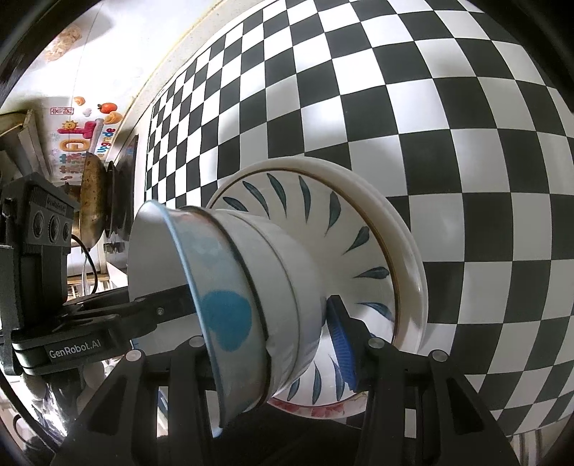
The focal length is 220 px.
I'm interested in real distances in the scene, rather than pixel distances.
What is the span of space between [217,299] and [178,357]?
0.033 m

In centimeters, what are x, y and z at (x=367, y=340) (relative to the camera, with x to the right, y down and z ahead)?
(3.3, 3.9, 8.0)

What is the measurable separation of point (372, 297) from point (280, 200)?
0.090 meters

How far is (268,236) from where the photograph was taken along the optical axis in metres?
0.102

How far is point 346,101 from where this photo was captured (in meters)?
0.144

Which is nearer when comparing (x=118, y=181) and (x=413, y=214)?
(x=413, y=214)

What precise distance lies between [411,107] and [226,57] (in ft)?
0.867

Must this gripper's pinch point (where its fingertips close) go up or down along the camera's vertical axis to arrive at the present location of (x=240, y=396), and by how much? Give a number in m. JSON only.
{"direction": "down", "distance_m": 0.019}

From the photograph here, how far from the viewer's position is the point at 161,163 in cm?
34.0

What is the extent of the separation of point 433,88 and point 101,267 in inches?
57.55

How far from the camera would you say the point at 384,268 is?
10.5 centimetres

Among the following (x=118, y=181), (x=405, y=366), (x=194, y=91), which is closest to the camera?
(x=405, y=366)

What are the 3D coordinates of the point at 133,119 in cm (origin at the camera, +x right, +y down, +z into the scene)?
(-44.3, -36.0, 45.2)

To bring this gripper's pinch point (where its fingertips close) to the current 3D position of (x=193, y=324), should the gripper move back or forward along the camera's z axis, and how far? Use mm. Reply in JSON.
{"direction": "forward", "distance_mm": 21}

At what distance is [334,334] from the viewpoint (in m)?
0.101

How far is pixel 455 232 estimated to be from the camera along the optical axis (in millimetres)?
111

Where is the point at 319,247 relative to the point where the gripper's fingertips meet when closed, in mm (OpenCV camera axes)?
(21, -34, 18)

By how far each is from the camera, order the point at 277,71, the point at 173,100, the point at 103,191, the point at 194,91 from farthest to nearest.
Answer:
the point at 103,191 → the point at 173,100 → the point at 194,91 → the point at 277,71

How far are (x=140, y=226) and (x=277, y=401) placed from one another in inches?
6.79

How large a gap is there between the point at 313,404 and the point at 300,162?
0.559ft

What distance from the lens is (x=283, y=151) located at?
18.4cm

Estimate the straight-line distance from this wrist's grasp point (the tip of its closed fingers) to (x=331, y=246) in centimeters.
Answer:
4.6

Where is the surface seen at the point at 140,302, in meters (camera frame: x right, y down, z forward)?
(-0.085, 0.034, 0.105)

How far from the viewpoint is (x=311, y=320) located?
0.099m

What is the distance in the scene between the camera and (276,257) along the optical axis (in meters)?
0.095

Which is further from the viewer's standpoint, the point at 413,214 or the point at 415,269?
the point at 413,214

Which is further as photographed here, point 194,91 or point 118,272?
point 118,272
